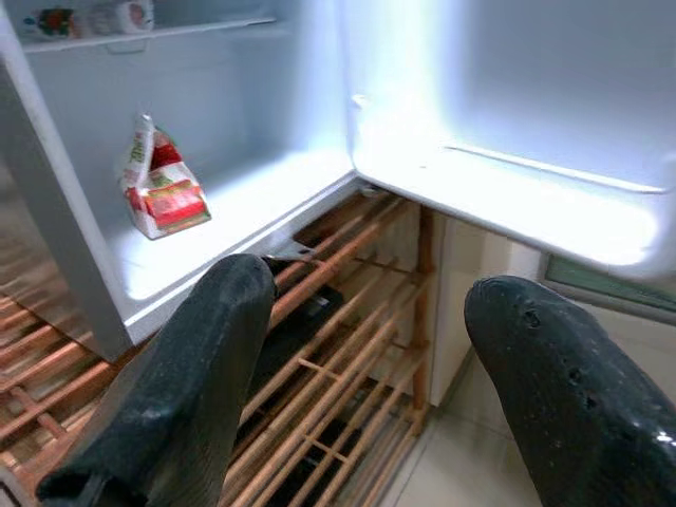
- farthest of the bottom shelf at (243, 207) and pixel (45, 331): bottom shelf at (243, 207)
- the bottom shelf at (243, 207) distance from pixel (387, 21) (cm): 24.1
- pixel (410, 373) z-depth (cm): 80.5
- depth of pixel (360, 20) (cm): 41.3
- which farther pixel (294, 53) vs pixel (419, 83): pixel (294, 53)
